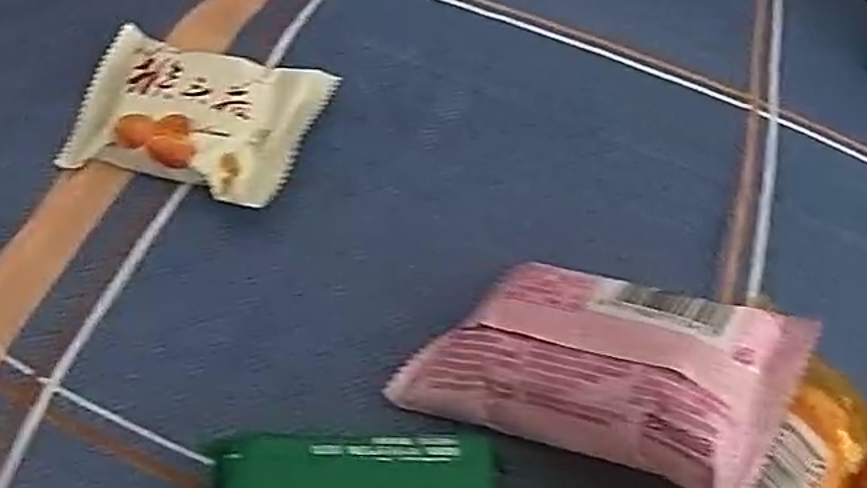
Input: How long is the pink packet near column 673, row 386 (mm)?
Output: 89
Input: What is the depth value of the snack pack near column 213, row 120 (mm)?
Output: 262
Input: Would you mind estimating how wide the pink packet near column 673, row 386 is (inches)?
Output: 1.8
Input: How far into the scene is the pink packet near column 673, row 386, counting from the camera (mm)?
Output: 196
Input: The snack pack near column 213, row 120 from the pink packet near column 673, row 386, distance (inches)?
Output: 6.9
